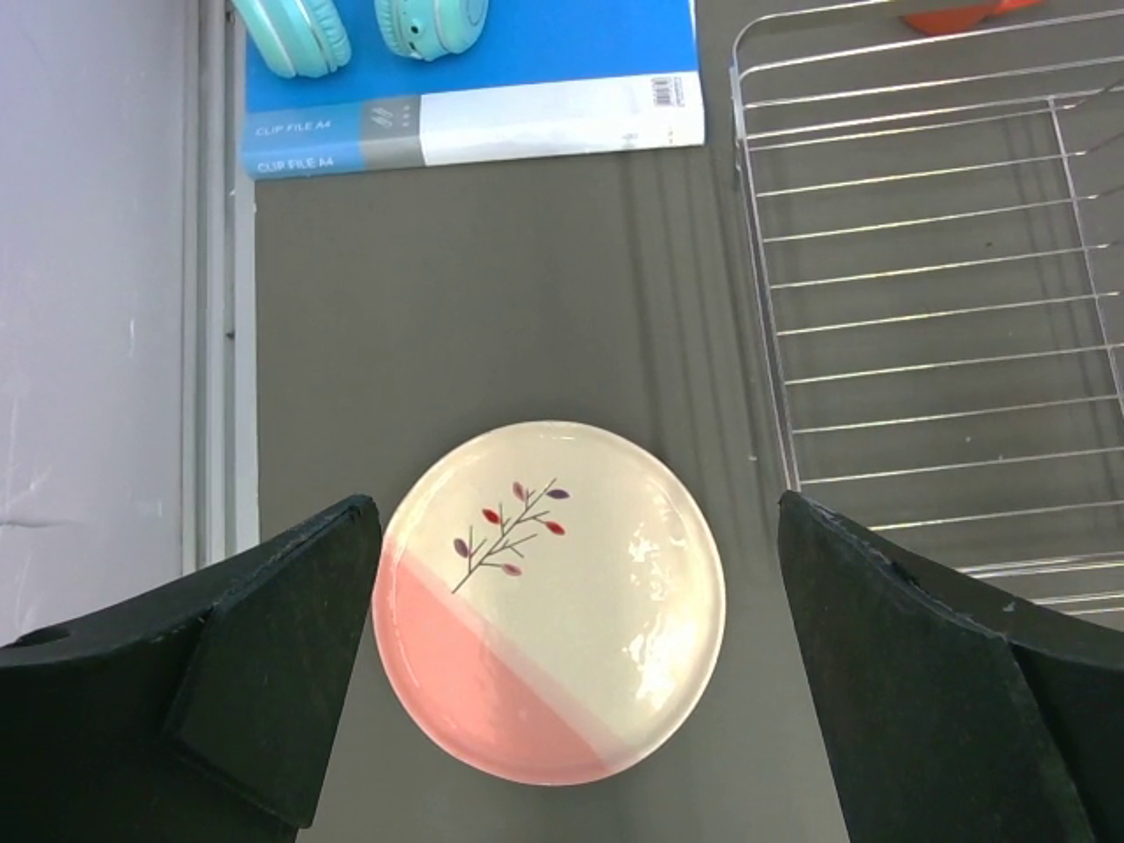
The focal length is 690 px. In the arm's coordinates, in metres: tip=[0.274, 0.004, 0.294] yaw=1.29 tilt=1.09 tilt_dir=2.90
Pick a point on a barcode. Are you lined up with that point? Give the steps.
Barcode: pixel (664, 86)
Going straight down, the gripper lands at: (611, 552)
Error right in the image ~ 0.040 m
Error up in the image ~ 0.303 m
Image right, in the arm's axes = (cos(yaw), sin(yaw)) = (cos(1.29), sin(1.29)) = (0.277, 0.961)
Image up, in the arm's axes = (-sin(yaw), cos(yaw)) = (-0.961, 0.277)
Move = error right * image right + error up * image up = 0.040 * (0.277, 0.961) + 0.303 * (-0.961, 0.277) = (-0.280, 0.122) m
Goal = tip + move = (0.274, 0.004) + (-0.280, 0.122) = (-0.006, 0.126) m
Distance to move = sqrt((-0.280)**2 + 0.122**2) = 0.305 m
Lined up (within 0.02 m)? 0.305 >= 0.02, so no
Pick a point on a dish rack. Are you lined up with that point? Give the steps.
Dish rack: pixel (935, 180)
Going straight down, the gripper lands at: (611, 552)
Error right in the image ~ 0.213 m
Error up in the image ~ 0.236 m
Image right, in the arm's axes = (cos(yaw), sin(yaw)) = (cos(1.29), sin(1.29)) = (0.277, 0.961)
Image up, in the arm's axes = (-sin(yaw), cos(yaw)) = (-0.961, 0.277)
Move = error right * image right + error up * image up = 0.213 * (0.277, 0.961) + 0.236 * (-0.961, 0.277) = (-0.168, 0.270) m
Goal = tip + move = (0.274, 0.004) + (-0.168, 0.270) = (0.106, 0.274) m
Distance to move = sqrt((-0.168)**2 + 0.270**2) = 0.318 m
Lined up (within 0.02 m)? 0.318 >= 0.02, so no
